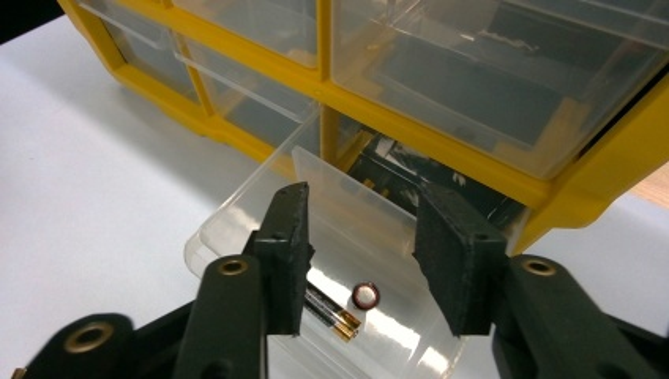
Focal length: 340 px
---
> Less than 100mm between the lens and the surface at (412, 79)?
No.
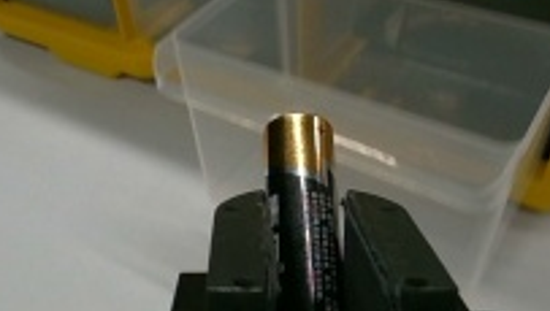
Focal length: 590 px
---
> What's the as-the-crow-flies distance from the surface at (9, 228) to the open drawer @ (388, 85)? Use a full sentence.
The Euclidean distance from the surface at (9, 228) to the open drawer @ (388, 85) measures 188mm.
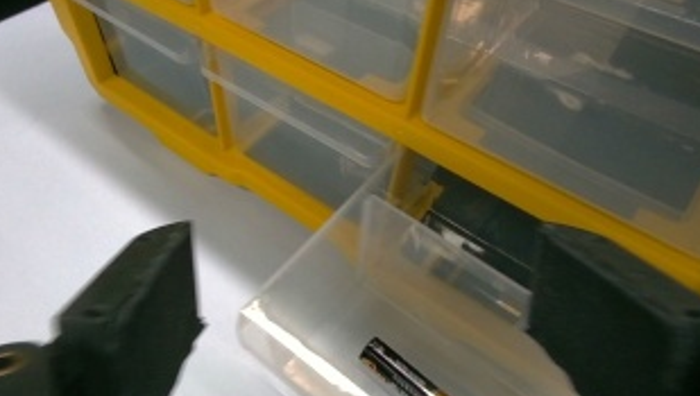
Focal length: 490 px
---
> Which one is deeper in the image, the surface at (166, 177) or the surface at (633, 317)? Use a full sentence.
Ranking the surface at (633, 317) and the surface at (166, 177) by depth, the farther comes out as the surface at (166, 177).
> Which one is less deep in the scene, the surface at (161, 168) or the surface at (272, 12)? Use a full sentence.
Between the surface at (161, 168) and the surface at (272, 12), the one that comes first in depth is the surface at (272, 12).
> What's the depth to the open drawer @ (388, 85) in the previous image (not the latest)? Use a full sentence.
The scene depth at the open drawer @ (388, 85) in the previous image (not the latest) is 244mm.
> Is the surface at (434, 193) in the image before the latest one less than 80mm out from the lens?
No.
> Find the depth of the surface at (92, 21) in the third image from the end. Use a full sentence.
Seen from the camera, the surface at (92, 21) in the third image from the end lies at a depth of 292mm.
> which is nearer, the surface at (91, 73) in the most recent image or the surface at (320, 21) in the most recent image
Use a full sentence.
Checking the surface at (91, 73) in the most recent image against the surface at (320, 21) in the most recent image, the one with less depth is the surface at (320, 21) in the most recent image.
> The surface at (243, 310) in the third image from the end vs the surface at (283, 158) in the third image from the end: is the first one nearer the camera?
Yes.
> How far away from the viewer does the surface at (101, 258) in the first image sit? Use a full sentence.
The surface at (101, 258) in the first image appears at a camera distance of 251mm.
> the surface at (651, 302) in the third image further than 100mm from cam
No.
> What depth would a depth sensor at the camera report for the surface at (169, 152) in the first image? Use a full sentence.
From where the picture was taken, the surface at (169, 152) in the first image is about 305mm away.
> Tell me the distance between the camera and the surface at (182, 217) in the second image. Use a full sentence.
The surface at (182, 217) in the second image has a depth from the camera of 275mm.
